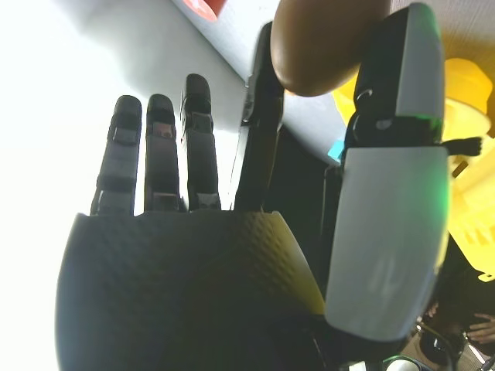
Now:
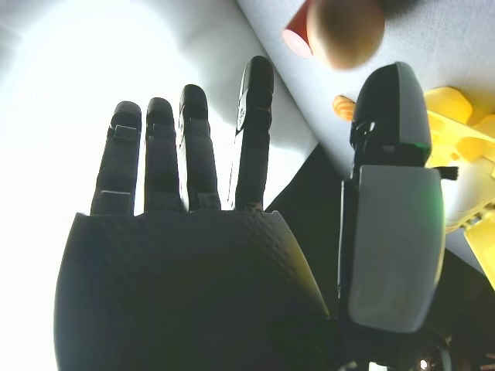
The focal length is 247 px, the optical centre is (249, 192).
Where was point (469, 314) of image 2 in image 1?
[452, 278]
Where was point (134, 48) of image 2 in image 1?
[26, 37]
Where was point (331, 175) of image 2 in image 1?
[302, 155]
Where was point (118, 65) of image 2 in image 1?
[12, 59]
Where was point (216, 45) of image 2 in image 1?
[132, 24]
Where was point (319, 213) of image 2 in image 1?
[295, 196]
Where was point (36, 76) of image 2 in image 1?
out of view
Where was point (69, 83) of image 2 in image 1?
out of view
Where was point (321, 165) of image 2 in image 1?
[289, 146]
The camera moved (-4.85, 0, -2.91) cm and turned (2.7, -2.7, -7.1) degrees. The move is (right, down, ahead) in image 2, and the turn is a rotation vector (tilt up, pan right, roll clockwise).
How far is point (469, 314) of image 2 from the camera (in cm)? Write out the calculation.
Match in image 1: (452, 278)
Lens distortion: too large to triangulate
Depth by eye ≈ 58.8 cm
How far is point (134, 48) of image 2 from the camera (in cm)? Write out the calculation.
Match in image 1: (26, 37)
Lens distortion: too large to triangulate
Depth by eye ≈ 24.7 cm
